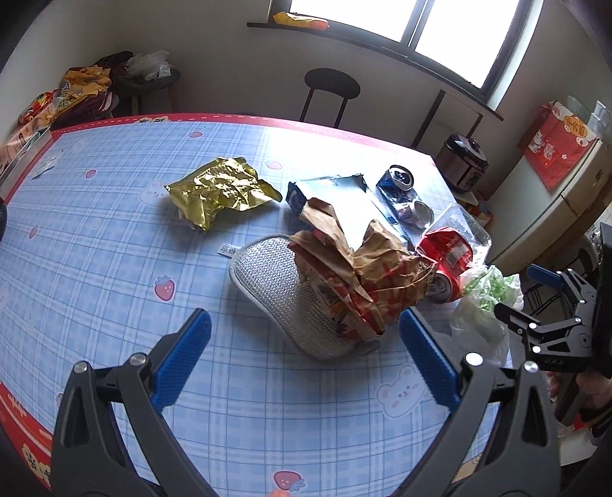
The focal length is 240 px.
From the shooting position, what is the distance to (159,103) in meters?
0.868

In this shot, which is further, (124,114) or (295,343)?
(124,114)

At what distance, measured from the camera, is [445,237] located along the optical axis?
11.07 inches

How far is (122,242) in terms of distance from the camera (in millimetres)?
230

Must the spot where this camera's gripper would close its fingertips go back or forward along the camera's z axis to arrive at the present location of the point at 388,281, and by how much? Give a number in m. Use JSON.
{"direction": "forward", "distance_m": 0.064}

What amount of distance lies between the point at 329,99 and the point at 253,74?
409 mm

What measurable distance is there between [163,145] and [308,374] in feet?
1.425

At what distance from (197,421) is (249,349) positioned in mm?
91

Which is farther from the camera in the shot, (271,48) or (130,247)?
(271,48)

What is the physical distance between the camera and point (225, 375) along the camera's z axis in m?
0.183

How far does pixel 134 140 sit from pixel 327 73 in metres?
0.816

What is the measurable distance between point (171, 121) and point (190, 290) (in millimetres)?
403

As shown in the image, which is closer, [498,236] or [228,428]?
[228,428]

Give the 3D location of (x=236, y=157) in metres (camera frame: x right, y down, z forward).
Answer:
(-0.117, -0.147, 0.361)

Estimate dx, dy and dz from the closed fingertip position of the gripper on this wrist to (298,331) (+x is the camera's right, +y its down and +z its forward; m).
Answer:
(-0.007, 0.045, 0.076)

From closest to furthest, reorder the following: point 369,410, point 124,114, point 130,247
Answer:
point 369,410
point 130,247
point 124,114

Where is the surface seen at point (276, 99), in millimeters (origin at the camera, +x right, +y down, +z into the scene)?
(-154, -751, 1039)

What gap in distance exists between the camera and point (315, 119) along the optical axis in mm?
1150

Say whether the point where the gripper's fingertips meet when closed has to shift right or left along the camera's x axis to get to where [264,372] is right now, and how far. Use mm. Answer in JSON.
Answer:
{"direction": "left", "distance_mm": 39}

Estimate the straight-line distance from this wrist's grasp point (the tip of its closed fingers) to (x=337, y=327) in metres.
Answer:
0.086

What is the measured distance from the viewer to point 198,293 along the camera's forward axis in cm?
22.4

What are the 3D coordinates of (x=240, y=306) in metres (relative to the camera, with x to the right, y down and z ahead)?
(-0.067, 0.062, 0.227)

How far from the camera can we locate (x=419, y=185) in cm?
43.3

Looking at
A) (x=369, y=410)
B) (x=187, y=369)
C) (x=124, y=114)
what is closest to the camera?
(x=187, y=369)

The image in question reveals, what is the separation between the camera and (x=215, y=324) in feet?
0.689

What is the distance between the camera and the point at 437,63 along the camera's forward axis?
0.893 metres

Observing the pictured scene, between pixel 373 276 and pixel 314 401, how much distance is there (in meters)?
0.130
